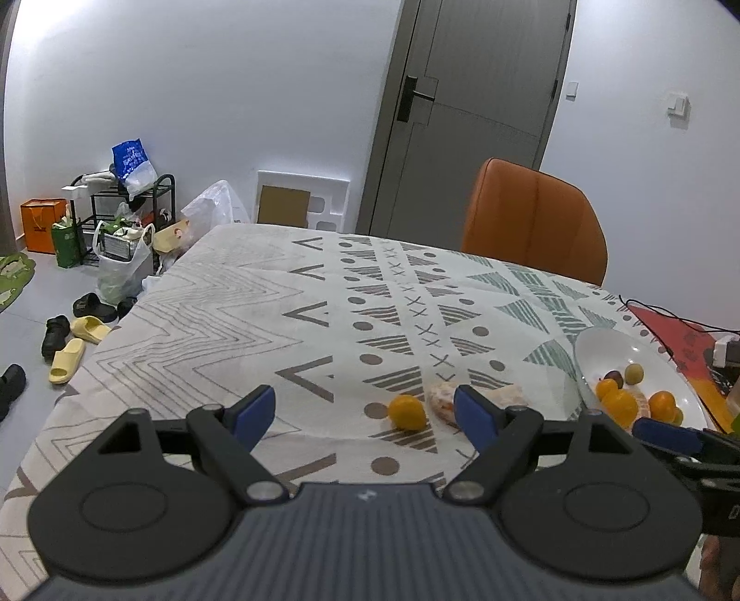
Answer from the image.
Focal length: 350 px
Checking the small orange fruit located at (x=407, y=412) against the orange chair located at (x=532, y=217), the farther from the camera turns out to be the orange chair.
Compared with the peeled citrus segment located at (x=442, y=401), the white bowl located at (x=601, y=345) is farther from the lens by 8cm.
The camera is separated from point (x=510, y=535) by 4cm.
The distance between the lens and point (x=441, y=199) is 167cm.
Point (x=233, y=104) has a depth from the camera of 134cm.
